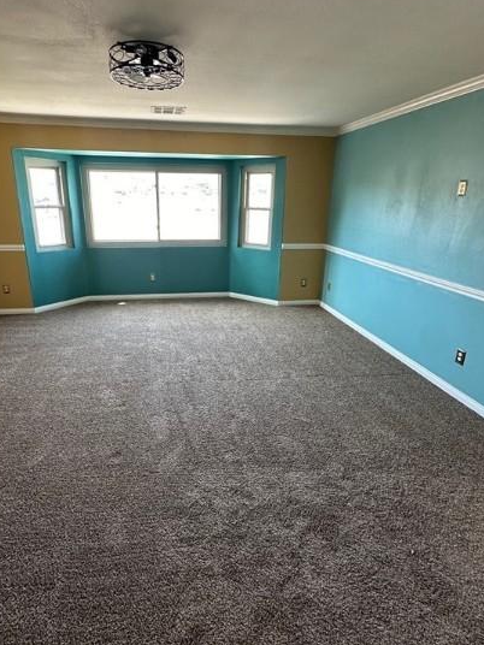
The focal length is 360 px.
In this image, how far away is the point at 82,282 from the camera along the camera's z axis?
5214 millimetres

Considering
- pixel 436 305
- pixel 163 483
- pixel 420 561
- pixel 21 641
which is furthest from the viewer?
pixel 436 305

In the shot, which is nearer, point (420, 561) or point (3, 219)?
point (420, 561)

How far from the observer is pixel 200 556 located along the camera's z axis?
165cm

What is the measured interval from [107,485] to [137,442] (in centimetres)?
39

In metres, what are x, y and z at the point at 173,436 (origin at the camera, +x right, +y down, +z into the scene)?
(-0.47, 0.76, 2.44)

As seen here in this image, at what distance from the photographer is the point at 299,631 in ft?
4.62

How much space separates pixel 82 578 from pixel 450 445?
2273 millimetres

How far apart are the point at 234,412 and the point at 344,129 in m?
3.70

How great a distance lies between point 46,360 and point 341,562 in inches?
117

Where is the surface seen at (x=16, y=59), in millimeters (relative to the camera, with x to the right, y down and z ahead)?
(-1436, -1667, 2179)

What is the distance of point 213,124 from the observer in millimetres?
4318

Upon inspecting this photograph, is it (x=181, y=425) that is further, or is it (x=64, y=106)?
(x=64, y=106)

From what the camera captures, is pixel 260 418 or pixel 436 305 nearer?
pixel 260 418

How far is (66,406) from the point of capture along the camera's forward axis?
268 cm

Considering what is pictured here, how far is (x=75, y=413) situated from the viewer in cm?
260

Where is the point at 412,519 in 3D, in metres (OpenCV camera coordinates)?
(0.85, 0.99, 1.93)

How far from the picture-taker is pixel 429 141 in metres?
3.19

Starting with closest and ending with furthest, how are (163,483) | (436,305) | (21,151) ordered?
(163,483) < (436,305) < (21,151)

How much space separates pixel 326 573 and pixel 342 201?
4120mm

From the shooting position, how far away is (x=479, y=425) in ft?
8.95

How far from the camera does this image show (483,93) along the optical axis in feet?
8.73

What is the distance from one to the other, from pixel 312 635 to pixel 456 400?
224cm
